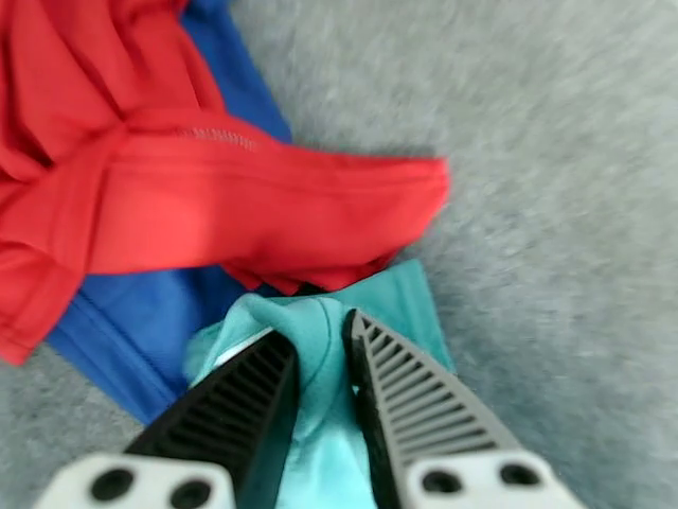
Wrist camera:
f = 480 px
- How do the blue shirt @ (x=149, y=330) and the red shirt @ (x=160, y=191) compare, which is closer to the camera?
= red shirt
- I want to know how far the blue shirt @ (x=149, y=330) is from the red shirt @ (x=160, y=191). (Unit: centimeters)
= 7
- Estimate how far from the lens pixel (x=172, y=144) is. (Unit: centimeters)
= 20
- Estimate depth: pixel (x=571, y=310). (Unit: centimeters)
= 27
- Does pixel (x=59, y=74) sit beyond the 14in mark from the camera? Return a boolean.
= False
